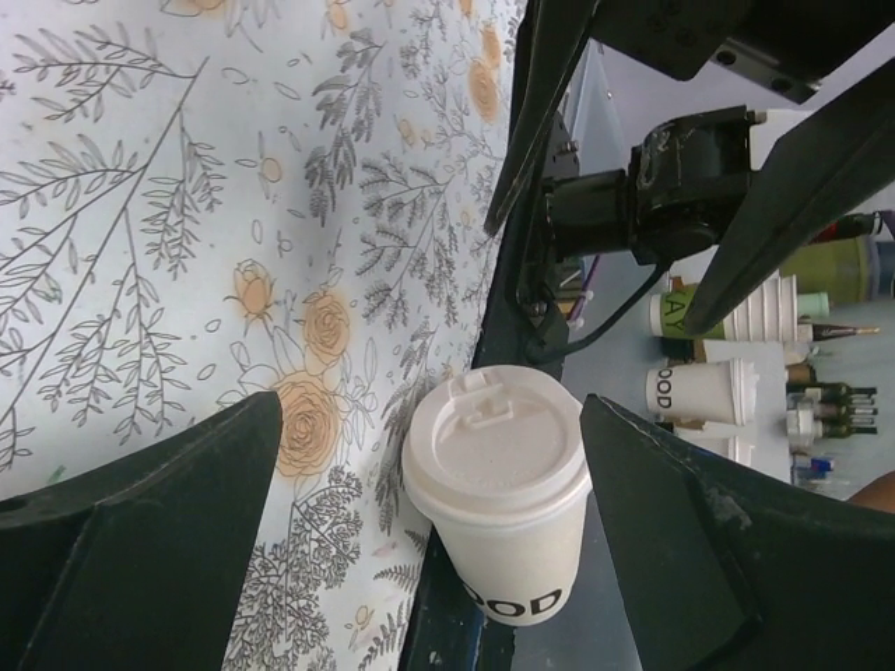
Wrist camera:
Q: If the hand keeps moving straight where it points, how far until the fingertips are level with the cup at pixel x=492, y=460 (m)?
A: 0.028 meters
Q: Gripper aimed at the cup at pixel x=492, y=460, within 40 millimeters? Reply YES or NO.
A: NO
